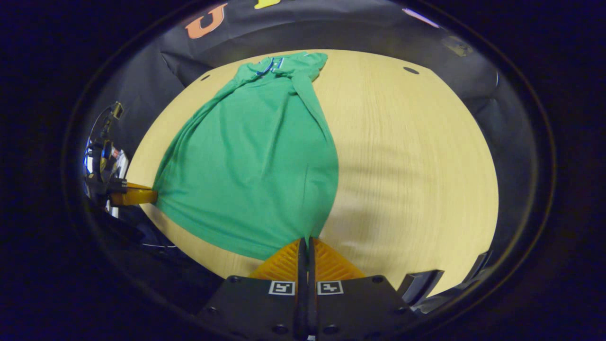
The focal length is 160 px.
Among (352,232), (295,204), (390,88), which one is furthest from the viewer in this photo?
(390,88)

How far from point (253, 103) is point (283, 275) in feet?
0.972

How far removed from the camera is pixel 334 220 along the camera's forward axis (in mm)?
148

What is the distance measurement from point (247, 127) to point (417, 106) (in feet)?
1.013

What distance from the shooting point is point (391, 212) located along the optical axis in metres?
0.141

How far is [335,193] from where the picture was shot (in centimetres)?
16.0

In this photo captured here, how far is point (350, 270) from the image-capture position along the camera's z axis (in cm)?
8.3

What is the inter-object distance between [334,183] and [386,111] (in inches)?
6.46

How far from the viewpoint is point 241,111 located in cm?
24.1

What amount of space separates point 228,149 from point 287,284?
20.9 cm

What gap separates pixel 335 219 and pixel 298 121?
0.158 m

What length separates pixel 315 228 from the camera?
0.487 ft

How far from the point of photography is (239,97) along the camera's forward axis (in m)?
0.266

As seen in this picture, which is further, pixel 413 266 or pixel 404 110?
pixel 404 110

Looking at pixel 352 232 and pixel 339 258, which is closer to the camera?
pixel 339 258

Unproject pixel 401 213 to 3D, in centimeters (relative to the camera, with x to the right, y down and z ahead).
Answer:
(10.7, 4.9, 13.7)

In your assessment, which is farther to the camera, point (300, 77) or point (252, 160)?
point (300, 77)

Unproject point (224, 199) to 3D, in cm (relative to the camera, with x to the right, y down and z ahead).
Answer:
(-10.3, 3.7, 17.5)

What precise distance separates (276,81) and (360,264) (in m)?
0.383

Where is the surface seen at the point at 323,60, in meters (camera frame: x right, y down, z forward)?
(0.051, -0.347, 0.296)

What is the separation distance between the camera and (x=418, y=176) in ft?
0.493

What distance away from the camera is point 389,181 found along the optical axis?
0.155 metres

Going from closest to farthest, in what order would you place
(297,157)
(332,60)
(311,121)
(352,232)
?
(352,232)
(297,157)
(311,121)
(332,60)
